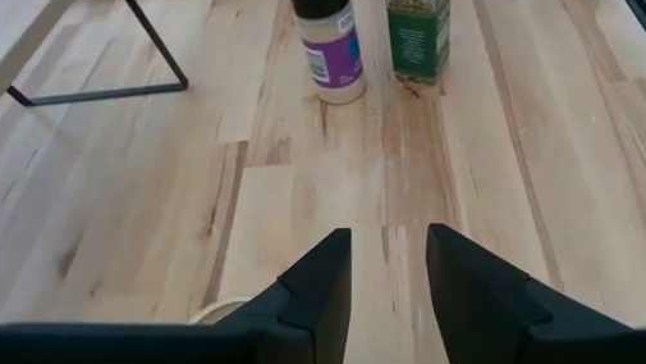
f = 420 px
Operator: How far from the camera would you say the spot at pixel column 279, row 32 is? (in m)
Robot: approx. 0.468 m
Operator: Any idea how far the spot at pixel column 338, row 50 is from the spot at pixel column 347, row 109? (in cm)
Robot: approx. 5.9 cm
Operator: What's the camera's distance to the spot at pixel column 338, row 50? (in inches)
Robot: approx. 13.2 in
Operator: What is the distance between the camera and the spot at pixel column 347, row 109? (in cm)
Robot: approx. 37.7 cm
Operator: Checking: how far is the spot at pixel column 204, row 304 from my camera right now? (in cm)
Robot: approx. 29.8 cm
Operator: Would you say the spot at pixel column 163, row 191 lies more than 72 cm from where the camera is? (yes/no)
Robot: no
